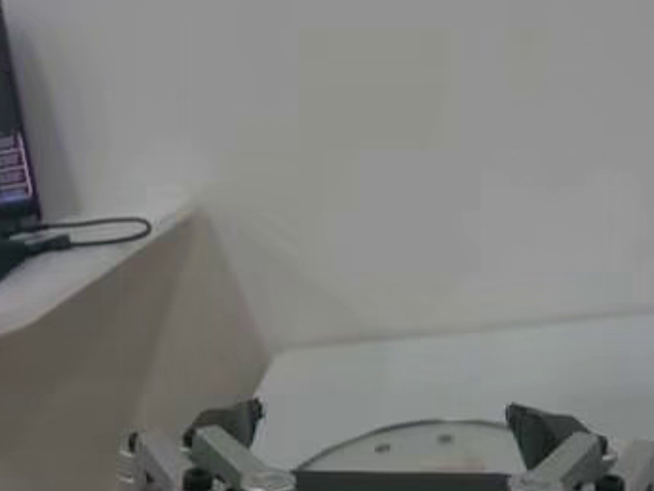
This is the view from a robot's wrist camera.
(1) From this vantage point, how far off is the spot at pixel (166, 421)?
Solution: Maybe 850 mm.
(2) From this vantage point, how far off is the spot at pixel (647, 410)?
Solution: Maybe 512 mm.
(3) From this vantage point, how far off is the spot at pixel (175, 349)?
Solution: Maybe 814 mm.
